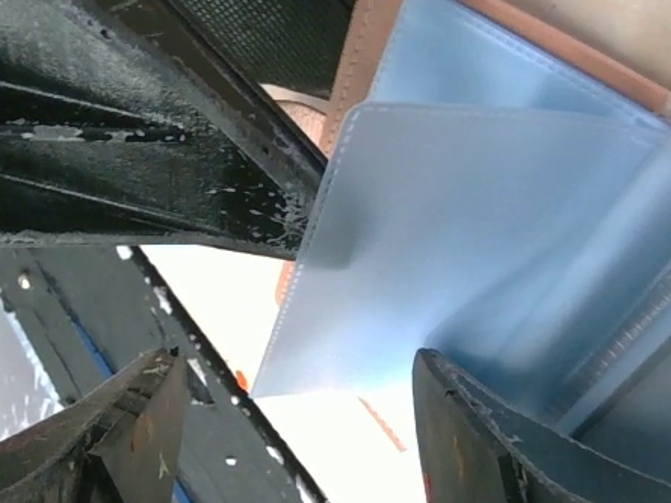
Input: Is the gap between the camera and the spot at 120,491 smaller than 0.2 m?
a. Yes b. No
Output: a
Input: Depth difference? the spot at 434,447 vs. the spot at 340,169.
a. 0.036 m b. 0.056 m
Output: a
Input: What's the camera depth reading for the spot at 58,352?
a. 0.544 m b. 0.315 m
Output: b
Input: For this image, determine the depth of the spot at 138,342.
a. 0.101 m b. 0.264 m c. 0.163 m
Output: b
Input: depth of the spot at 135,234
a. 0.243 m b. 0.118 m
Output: b
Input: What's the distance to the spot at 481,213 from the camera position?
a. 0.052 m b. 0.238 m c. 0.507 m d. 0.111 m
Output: d
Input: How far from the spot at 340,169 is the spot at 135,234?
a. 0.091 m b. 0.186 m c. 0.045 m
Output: c
